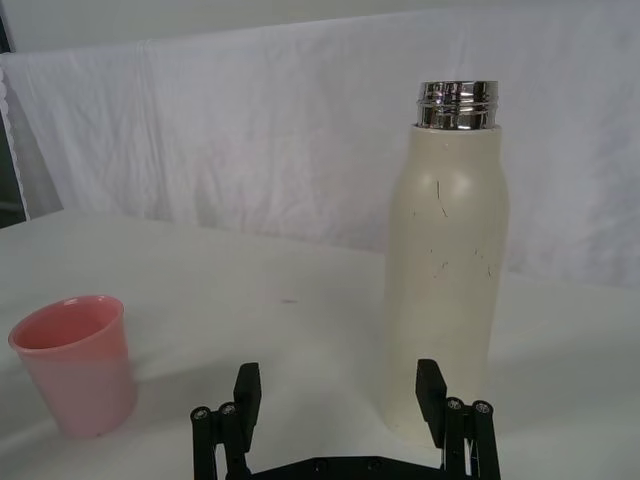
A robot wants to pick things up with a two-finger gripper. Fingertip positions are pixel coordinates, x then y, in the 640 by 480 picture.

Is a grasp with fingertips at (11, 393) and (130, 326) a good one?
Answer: Yes

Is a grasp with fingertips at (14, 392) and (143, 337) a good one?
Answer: Yes

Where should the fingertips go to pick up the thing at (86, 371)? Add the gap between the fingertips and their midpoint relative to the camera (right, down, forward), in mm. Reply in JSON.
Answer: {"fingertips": [[2, 383], [145, 332]], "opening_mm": 90, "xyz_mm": [-176, 78, 281]}

